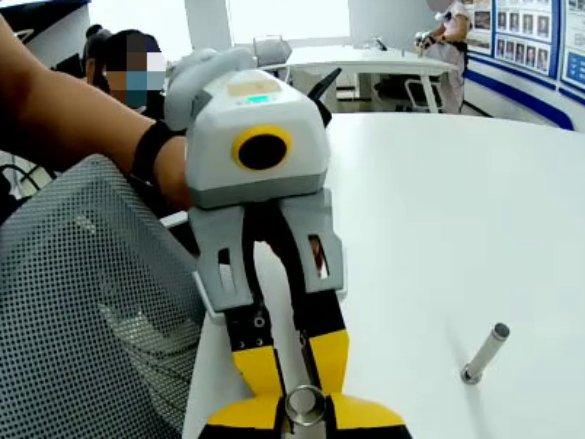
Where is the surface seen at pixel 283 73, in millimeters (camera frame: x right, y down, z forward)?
(-151, -2092, 4028)

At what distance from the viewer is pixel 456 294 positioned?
235 mm

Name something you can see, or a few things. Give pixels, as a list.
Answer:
- grey mesh chair [69, 327]

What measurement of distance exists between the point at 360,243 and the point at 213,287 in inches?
7.51

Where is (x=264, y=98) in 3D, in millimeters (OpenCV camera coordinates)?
(-13, -55, 131)

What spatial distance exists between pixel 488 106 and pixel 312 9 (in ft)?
8.74

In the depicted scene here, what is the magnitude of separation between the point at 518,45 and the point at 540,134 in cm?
279.1

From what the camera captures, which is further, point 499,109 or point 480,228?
point 499,109

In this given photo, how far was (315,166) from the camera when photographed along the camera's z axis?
0.528ft

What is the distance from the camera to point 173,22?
12.019ft

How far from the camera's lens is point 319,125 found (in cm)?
14.2

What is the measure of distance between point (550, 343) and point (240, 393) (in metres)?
0.26

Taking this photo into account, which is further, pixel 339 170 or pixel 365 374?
pixel 339 170

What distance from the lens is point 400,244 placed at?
0.30 metres

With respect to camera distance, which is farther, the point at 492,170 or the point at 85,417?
the point at 492,170

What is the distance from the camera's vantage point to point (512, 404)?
0.14 m

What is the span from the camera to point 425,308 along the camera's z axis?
22.8cm

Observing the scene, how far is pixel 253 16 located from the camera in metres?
3.68
